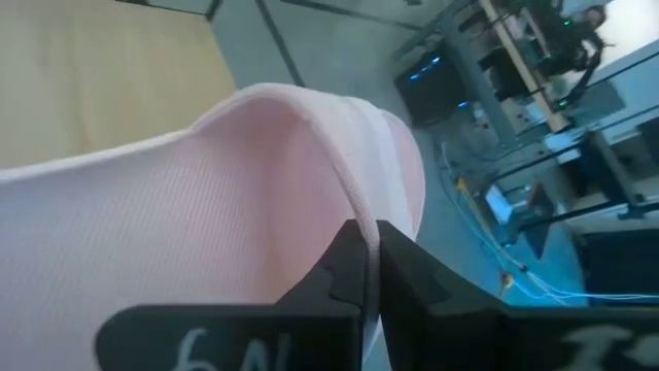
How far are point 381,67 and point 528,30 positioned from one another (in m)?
1.050

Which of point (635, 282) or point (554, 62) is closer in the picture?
point (554, 62)

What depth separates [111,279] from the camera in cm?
15.9

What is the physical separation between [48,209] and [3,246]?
0.022 m

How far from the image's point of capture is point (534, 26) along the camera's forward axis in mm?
2280

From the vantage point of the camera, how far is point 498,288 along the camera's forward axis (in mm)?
2448

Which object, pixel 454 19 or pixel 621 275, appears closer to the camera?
pixel 454 19

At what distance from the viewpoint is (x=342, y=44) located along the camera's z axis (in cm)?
241.9

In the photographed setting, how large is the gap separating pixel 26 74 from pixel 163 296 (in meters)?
0.188

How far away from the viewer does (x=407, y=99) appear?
2682 millimetres

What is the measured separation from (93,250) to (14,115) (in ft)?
0.415

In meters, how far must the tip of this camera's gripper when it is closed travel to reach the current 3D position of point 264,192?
0.081

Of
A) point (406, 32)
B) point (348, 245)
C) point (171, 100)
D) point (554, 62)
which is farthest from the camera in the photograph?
point (406, 32)

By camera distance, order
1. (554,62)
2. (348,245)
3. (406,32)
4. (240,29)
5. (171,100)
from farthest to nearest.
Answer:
(406,32) → (554,62) → (240,29) → (171,100) → (348,245)

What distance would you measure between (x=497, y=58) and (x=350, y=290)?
3130 millimetres

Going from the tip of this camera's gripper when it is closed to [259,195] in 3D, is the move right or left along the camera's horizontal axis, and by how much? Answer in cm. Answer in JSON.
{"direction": "left", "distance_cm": 4.7}

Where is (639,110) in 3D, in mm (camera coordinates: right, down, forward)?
(2930, -692, 3110)

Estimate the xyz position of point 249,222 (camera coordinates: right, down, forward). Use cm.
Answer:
(-4.3, 2.0, 17.8)

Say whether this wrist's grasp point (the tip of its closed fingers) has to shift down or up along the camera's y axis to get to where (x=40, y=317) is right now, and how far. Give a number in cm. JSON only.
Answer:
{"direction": "down", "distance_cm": 4.2}

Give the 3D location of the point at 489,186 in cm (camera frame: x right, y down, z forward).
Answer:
(134.3, 1.5, 278.7)

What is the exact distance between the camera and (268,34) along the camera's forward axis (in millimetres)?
1968

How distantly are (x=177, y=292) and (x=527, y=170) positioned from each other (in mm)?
3403

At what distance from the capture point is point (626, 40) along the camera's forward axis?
2.688 m

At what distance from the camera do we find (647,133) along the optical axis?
2.189 metres

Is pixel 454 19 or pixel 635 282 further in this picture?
pixel 635 282

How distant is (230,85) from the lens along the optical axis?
332 mm

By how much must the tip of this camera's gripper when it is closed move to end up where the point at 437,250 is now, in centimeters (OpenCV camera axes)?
(68.0, 41.0, 202.9)
